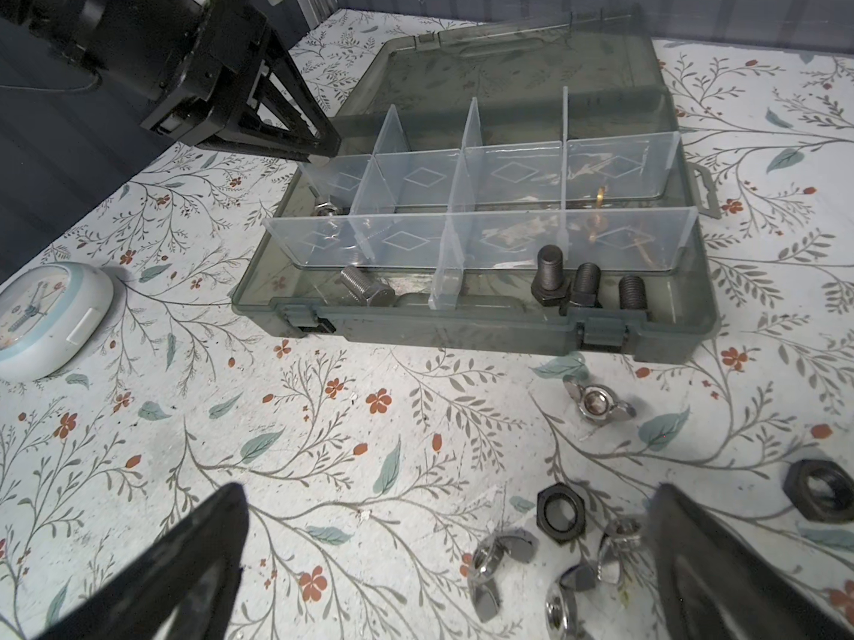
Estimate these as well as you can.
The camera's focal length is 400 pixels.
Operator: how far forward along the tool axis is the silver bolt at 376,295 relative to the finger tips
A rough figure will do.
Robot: Counting only the direction the gripper points, the silver bolt at 376,295 is ahead of the jaw tips by 19 cm.
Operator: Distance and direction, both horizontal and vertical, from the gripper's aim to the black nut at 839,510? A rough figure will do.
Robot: To center the black nut at 839,510 on the tool axis, the gripper moves 17 cm right and 8 cm down.
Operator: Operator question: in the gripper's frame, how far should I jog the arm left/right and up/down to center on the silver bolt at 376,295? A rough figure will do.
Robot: To line the gripper up with the silver bolt at 376,295 in its own frame, it should move 6 cm left and 5 cm down.
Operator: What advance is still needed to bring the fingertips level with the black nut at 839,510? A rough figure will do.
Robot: Looking down the gripper's axis, the fingertips are behind the black nut at 839,510 by 6 cm.
